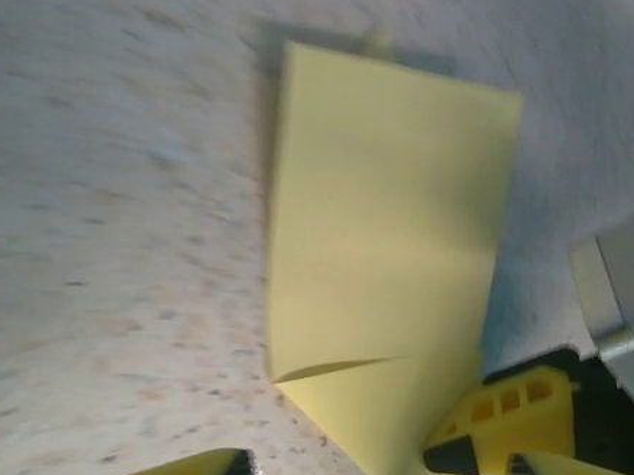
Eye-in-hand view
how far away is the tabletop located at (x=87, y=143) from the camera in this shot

13.4 cm

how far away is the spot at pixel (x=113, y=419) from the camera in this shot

13.9 cm

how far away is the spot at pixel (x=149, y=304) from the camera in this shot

14.4 cm

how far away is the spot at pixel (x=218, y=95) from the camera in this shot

15.5 cm

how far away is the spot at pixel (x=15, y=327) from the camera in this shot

12.6 cm

